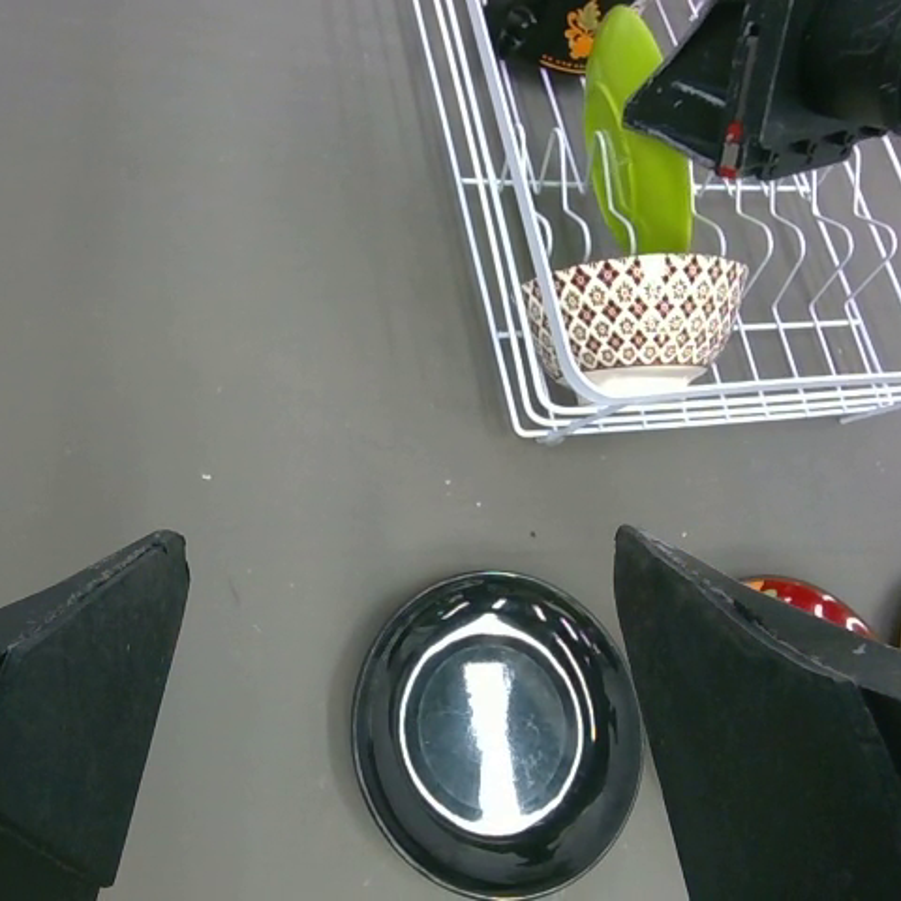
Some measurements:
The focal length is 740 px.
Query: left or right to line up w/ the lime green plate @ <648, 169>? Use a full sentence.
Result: In the photo, the lime green plate @ <648, 169> is found to the right of the gripper.
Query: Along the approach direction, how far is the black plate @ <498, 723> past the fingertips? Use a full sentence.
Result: Along the tool axis, the black plate @ <498, 723> sits beyond the tool tip by 5.0 centimetres.
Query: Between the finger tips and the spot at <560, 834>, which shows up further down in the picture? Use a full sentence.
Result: In the picture, the spot at <560, 834> appears further down.
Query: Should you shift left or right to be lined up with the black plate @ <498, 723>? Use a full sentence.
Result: Relative to the end effector, the black plate @ <498, 723> falls on the right.
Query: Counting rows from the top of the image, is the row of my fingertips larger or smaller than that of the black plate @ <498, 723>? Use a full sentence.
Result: The row number is smaller for the fingertips.
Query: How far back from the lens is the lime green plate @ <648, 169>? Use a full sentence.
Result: The z-distance from the camera to the lime green plate @ <648, 169> is 37.2 centimetres.
